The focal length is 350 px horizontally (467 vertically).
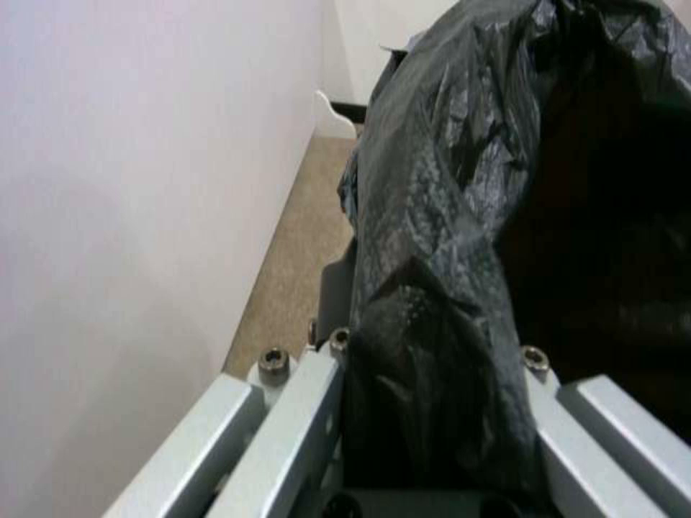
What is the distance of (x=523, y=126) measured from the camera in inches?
4.53

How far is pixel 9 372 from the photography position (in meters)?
0.20

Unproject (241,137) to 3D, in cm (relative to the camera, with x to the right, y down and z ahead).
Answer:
(-15.5, -13.3, 52.2)

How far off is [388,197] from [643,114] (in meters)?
0.14

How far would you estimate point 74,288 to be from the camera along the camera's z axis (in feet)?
0.79

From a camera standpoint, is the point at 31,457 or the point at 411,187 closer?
the point at 411,187

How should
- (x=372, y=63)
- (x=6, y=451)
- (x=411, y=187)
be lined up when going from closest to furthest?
(x=411, y=187), (x=6, y=451), (x=372, y=63)

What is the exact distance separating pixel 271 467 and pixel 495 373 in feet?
0.16

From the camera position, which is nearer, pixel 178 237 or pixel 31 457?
pixel 31 457

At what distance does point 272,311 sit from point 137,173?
13.28 inches

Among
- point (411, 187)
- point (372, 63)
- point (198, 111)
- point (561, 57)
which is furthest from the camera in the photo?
point (372, 63)

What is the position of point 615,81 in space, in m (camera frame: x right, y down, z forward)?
(0.118, -0.057, 0.153)

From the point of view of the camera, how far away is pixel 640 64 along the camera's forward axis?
14.8cm

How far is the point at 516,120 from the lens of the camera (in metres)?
0.11

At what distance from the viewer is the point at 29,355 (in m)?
0.21

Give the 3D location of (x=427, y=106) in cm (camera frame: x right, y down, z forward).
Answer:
(2.5, -3.4, 10.7)

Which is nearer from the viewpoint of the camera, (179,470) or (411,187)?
(179,470)

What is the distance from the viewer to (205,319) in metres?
0.44

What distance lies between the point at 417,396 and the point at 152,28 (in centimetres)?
33.6

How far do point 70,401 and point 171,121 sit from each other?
0.663 ft

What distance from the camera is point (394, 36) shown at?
1.08 meters

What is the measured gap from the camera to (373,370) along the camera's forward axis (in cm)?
8.9

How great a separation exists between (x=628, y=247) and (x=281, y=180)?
657 mm
